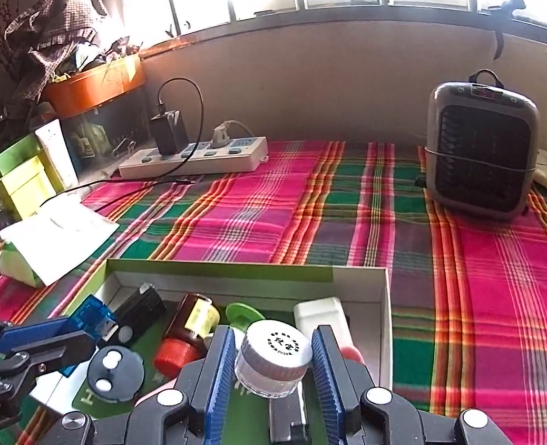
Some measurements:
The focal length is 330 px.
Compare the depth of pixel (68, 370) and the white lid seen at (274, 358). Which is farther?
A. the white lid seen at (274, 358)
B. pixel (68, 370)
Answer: B.
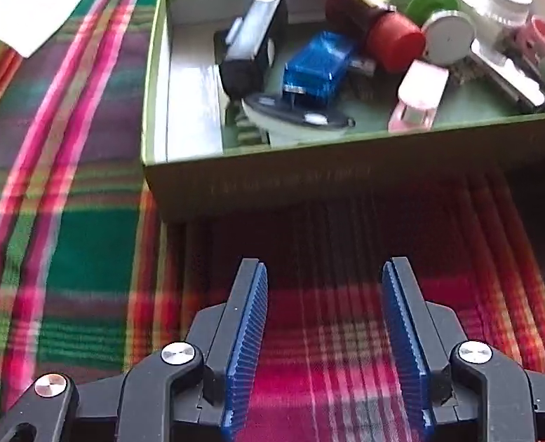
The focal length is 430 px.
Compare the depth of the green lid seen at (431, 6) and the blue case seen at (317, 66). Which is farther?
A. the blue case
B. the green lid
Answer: B.
